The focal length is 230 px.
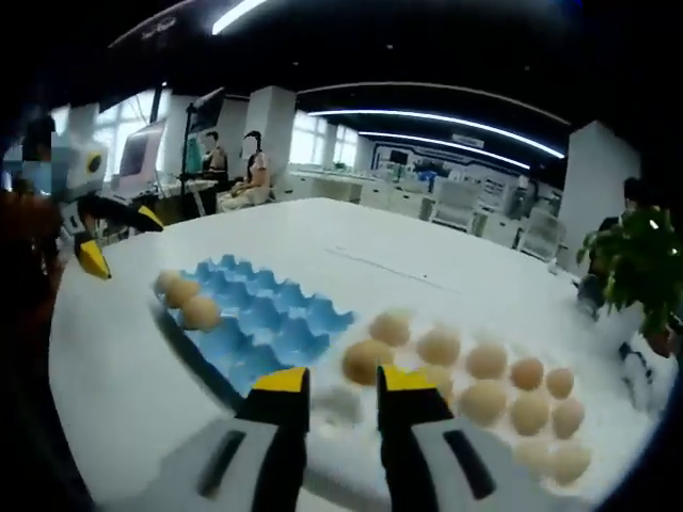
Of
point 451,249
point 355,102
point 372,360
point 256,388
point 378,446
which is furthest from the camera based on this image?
point 355,102

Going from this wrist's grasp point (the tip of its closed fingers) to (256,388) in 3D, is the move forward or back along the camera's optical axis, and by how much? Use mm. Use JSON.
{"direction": "back", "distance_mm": 52}

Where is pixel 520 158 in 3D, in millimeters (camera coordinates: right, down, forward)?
(4774, -2879, 4146)

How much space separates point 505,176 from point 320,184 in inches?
208.98

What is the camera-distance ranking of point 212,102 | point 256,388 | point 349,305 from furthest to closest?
point 212,102, point 349,305, point 256,388

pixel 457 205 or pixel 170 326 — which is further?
pixel 457 205

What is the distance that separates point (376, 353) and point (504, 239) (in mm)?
2530

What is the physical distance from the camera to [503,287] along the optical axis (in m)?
0.409

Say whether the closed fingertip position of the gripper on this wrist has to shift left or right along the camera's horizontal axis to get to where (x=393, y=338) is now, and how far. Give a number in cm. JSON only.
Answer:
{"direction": "right", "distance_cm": 3.4}

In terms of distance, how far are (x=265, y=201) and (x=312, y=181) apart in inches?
43.57

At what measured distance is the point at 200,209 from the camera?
1836 millimetres

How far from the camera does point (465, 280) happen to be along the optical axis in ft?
1.379

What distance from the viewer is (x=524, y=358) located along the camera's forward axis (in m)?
0.154

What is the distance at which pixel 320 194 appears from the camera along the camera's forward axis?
3.294 meters

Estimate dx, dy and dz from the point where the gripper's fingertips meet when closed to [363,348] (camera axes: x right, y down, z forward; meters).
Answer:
(0.004, 0.010, 0.040)

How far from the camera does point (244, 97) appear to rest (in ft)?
11.748

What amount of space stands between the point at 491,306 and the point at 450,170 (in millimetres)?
6522

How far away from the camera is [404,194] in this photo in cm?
246.4

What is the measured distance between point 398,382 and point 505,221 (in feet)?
8.707

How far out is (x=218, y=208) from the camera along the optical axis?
207.0 centimetres

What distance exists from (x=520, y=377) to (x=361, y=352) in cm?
15.8

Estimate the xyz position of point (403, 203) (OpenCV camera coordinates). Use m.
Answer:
(0.701, -0.717, 2.490)

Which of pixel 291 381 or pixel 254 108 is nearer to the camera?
pixel 291 381

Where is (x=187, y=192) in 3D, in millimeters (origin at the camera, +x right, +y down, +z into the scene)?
(-1437, -662, 1614)

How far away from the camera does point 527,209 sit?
89.89 inches

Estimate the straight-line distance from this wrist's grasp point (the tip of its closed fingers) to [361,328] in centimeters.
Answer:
8.5
